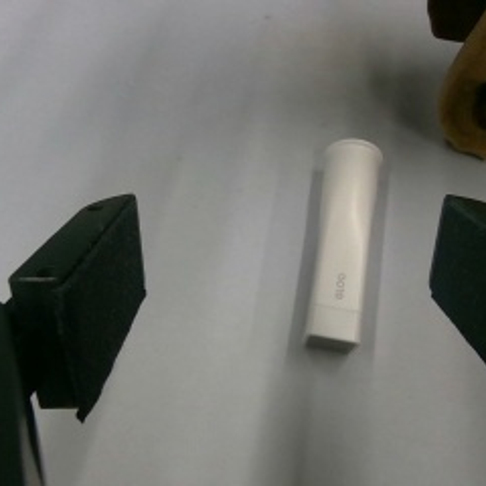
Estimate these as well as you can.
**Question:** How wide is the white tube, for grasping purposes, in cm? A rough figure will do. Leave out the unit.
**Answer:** 2

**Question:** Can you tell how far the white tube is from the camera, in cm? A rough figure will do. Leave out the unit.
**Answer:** 18

